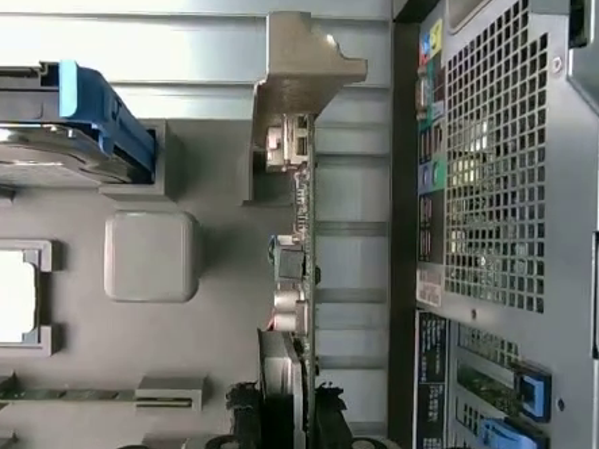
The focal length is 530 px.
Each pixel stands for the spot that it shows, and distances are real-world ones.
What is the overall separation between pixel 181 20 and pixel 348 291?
18.5 centimetres

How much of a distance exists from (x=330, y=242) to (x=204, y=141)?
9.3 centimetres

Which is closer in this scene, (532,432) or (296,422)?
(296,422)

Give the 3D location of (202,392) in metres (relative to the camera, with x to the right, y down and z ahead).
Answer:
(-0.052, 0.089, 0.275)

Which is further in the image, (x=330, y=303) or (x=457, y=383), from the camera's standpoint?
(x=330, y=303)

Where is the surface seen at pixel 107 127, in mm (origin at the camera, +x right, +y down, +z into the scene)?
(-62, -31, 168)

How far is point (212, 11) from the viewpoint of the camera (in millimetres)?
311

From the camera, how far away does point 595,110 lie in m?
0.16

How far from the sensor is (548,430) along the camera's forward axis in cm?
17.2

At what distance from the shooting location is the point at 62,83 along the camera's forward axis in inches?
5.65

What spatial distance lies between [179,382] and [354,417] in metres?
0.10

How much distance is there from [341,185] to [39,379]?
0.679 ft

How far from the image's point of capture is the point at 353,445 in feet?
0.36

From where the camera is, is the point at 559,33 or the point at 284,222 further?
the point at 284,222

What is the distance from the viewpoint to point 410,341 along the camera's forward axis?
301 millimetres

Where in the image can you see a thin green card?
(284, 325)

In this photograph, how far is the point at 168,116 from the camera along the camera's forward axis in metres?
0.31

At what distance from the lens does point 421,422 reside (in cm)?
30.0
